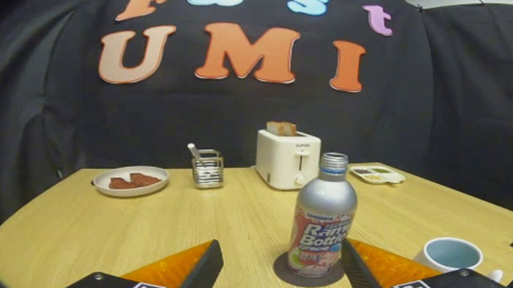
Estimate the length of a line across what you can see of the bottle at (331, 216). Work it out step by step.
Actual size ≈ 5.9 cm
Endpoints: (294, 209), (352, 221)
Size in pixels = √((352 - 294)² + (221 - 209)²) = 59 px
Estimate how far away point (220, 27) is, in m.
0.561
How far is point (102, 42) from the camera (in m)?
0.486
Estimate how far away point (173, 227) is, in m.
0.334
